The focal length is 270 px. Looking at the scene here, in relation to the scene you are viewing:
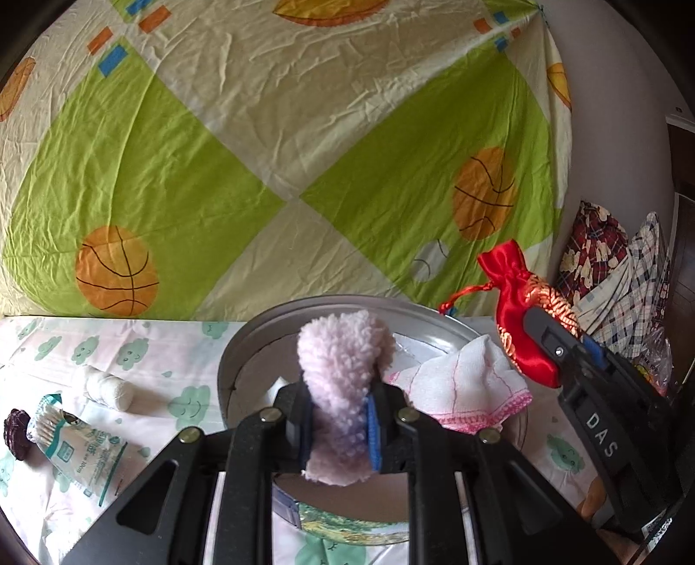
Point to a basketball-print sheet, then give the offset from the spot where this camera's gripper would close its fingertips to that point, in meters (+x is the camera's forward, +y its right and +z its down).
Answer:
(278, 144), offset (0.126, -0.069, -0.206)

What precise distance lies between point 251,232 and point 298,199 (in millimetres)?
70

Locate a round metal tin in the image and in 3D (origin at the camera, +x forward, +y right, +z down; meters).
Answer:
[278, 323], at (0.292, -0.069, 0.030)

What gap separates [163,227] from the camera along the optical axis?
0.259 m

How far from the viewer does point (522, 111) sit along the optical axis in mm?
293

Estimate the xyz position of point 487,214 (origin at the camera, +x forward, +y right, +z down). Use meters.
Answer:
(0.374, 0.243, -0.135)

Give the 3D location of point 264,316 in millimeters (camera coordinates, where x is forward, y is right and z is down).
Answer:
(268, -78, 20)

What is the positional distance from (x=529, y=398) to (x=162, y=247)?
41.6 cm

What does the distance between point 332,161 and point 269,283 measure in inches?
7.19

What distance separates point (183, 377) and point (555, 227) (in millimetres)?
656

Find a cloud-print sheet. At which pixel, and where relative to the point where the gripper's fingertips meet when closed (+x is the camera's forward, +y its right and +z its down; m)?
(142, 352), offset (0.141, -0.257, 0.038)

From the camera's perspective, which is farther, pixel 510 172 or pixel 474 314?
pixel 474 314

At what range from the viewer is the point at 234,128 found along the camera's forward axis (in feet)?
0.755

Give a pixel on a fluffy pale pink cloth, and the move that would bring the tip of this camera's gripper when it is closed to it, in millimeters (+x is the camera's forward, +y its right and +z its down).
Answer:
(344, 369), offset (-33, 2, -8)

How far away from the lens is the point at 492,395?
0.613ft

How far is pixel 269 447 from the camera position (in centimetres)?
6.8

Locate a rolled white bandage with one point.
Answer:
(109, 386)

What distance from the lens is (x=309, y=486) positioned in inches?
6.31

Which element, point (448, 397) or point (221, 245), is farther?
point (221, 245)

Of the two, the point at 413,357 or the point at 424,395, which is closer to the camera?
the point at 424,395

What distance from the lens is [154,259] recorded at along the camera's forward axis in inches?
10.93

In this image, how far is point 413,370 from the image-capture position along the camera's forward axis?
0.259 meters
